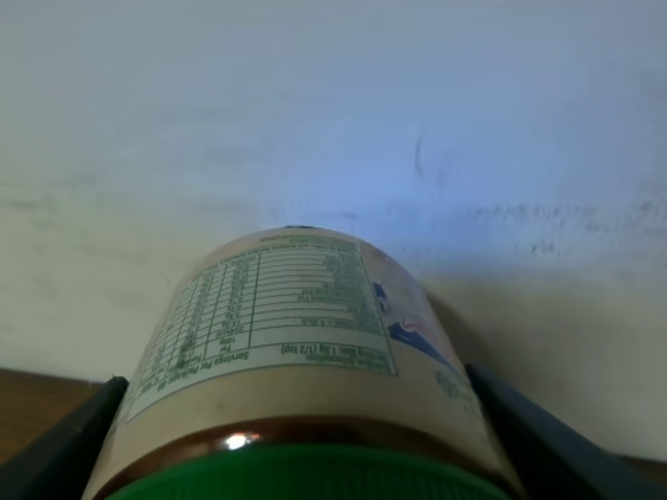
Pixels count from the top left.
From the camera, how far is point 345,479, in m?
Approximately 0.054 meters.
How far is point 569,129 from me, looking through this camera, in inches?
Approximately 5.4 inches.
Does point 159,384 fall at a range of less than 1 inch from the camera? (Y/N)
N.
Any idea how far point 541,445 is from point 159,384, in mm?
Approximately 58 millimeters.
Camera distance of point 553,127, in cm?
Approximately 13.8 centimeters.
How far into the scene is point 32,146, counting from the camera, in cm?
Approximately 17.3 centimeters.
